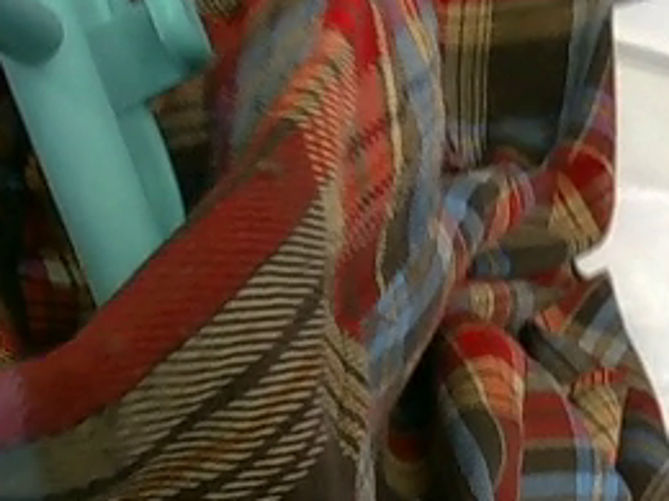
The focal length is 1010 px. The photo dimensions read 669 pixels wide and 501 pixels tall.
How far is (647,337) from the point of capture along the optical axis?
0.589m

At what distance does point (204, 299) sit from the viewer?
3.57 inches

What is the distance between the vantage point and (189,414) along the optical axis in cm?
8.9

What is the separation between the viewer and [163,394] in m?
0.088

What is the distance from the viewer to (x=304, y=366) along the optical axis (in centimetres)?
9.4
